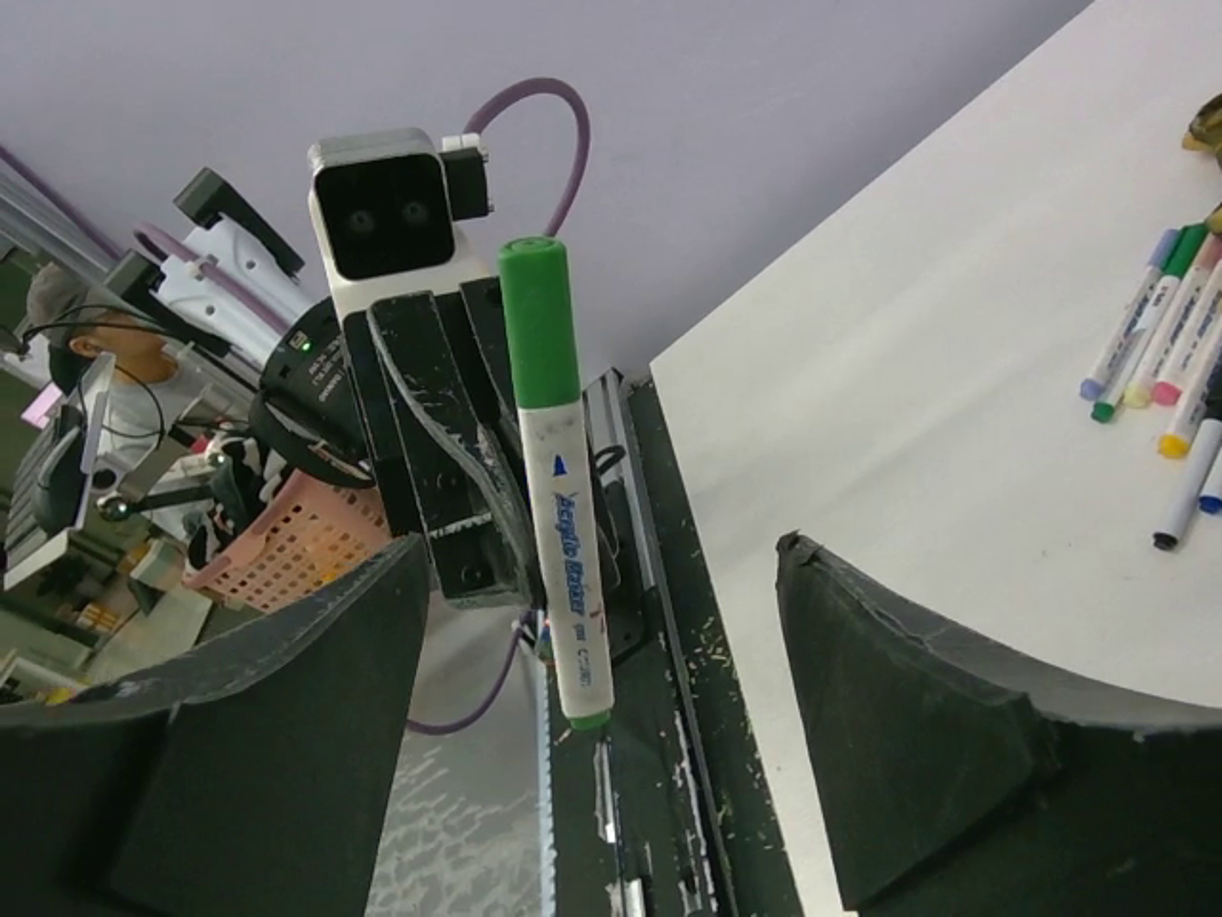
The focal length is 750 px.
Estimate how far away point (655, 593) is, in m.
0.581
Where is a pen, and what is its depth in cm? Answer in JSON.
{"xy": [1096, 381], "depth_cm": 41.5}
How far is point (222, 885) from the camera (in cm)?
7.2
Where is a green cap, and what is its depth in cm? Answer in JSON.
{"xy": [541, 333], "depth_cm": 13.9}
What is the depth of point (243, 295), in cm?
40.8
